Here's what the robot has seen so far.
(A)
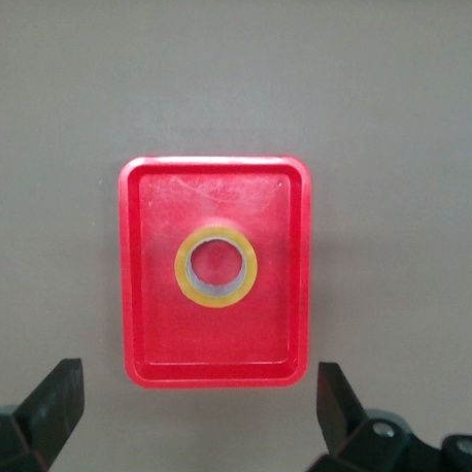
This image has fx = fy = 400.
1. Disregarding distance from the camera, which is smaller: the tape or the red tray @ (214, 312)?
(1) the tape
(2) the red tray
1
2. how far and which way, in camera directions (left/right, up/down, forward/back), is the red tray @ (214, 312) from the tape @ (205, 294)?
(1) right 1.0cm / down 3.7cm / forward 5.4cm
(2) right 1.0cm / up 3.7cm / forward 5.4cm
1
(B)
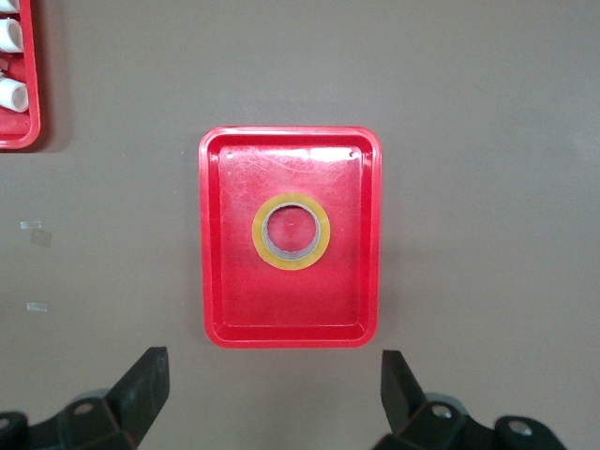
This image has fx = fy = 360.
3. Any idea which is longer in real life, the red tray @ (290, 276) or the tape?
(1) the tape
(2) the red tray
2
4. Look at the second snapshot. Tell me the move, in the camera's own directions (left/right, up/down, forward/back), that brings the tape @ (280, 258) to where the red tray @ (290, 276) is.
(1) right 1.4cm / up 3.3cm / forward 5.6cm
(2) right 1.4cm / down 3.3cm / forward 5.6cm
2
